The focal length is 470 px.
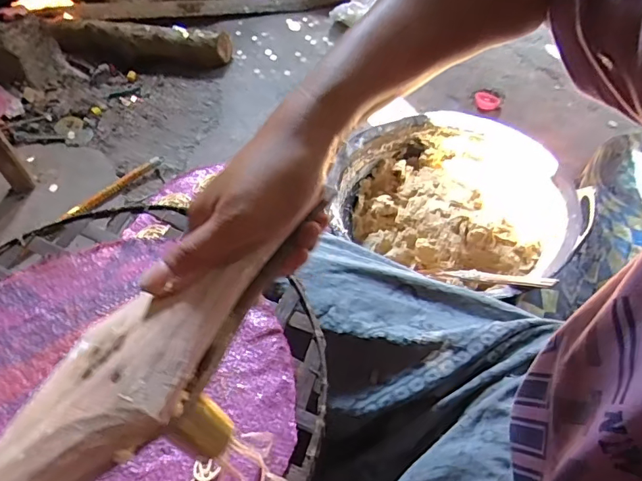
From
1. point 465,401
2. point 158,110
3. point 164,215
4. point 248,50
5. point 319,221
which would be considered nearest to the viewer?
point 319,221

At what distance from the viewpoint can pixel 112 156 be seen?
1176 mm

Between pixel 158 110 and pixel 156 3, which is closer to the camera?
pixel 158 110

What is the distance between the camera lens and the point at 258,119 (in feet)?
4.00

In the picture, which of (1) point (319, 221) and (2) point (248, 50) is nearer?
(1) point (319, 221)

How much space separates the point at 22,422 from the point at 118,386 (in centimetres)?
5.0

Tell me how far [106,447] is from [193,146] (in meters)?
1.04

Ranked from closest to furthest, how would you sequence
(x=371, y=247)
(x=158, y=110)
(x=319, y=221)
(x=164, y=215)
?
1. (x=319, y=221)
2. (x=164, y=215)
3. (x=371, y=247)
4. (x=158, y=110)

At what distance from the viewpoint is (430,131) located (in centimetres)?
94.2

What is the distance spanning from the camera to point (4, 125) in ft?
3.93

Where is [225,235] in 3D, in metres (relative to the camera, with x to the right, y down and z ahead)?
(-0.048, -0.002, 0.238)

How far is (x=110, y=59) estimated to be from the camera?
136.5cm

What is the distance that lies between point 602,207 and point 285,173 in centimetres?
97.6

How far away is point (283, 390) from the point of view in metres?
0.39

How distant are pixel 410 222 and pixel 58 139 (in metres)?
0.92

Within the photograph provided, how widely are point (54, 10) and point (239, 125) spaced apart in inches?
29.69

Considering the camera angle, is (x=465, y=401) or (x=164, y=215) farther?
(x=164, y=215)

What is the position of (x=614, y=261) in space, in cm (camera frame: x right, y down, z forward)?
(57.3, 4.0, 92.1)

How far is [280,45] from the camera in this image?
1.41 m

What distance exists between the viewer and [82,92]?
131.4 cm

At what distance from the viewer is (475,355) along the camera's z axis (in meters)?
0.45

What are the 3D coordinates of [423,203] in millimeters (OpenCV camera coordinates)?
(190, -69, 877)

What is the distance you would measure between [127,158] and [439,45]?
1.05 metres
